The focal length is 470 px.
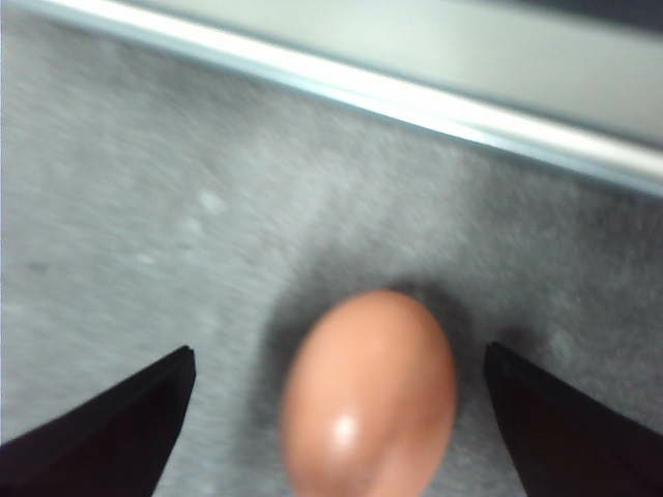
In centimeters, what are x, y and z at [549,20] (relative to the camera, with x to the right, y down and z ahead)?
(4.3, -4.7, 9.7)

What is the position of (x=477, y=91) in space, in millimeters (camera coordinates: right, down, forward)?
(37, -43, 128)

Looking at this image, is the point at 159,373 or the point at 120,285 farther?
the point at 120,285

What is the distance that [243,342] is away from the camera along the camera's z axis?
155 millimetres

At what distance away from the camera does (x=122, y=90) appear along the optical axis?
19.2 centimetres

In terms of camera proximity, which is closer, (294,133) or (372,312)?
(372,312)

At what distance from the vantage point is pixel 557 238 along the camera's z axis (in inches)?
5.82

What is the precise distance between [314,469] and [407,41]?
10.9cm

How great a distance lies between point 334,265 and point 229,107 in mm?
77

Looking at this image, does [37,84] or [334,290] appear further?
[37,84]

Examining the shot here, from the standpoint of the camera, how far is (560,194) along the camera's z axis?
15.2 cm

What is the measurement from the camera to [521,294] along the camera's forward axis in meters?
0.145

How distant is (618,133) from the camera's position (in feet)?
0.389

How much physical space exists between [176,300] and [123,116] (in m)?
0.081

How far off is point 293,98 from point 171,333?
9.7cm

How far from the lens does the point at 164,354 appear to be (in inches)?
6.23

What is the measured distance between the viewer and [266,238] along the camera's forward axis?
164mm

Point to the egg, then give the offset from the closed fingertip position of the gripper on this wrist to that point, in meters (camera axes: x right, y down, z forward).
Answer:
(368, 393), offset (0.006, 0.005, -0.012)
